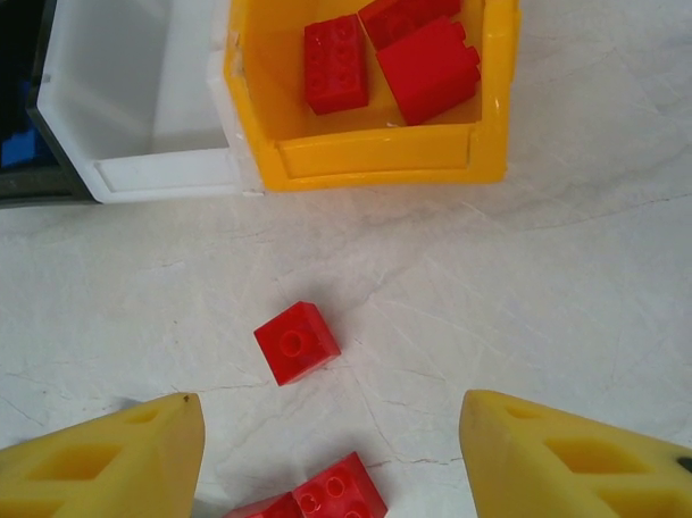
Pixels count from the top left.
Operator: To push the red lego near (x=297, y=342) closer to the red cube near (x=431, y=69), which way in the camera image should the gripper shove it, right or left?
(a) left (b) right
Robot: (b) right
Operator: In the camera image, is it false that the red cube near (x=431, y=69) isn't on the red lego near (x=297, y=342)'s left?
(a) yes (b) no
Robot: (b) no
